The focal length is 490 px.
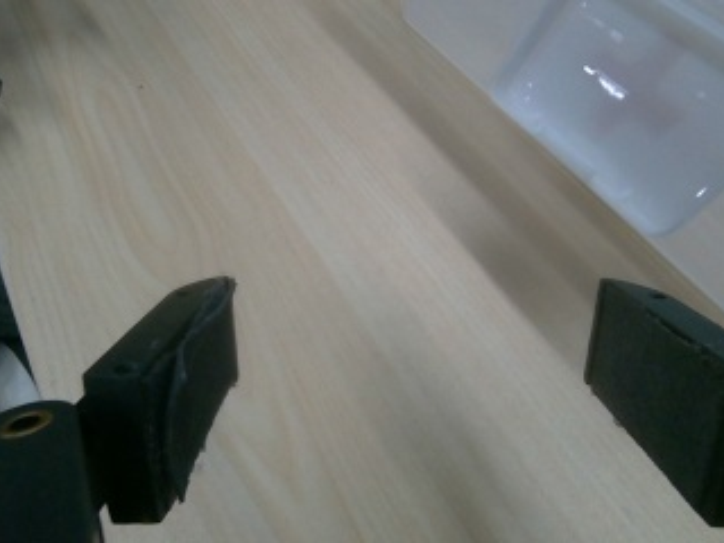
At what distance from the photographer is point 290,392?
165 millimetres

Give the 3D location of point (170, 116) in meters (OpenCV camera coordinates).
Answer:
(-0.088, -0.071, 0.226)

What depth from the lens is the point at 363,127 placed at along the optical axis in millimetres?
215

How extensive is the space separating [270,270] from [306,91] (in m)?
0.092

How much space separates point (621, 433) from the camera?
6.03 inches

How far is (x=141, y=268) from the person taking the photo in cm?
19.1

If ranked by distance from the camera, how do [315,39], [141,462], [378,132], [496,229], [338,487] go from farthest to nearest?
[315,39]
[378,132]
[496,229]
[338,487]
[141,462]

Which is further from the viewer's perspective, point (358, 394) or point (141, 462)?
point (358, 394)

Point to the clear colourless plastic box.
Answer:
(668,111)

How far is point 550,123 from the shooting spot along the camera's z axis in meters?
0.141

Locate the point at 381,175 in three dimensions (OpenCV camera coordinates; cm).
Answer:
(0.8, -4.0, 20.3)

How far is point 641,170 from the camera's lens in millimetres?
127

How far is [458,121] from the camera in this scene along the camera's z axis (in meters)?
0.213

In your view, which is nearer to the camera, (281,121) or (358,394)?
(358,394)

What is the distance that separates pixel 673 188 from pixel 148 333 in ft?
0.405

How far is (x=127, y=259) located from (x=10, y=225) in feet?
0.187

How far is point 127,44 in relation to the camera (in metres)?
0.250
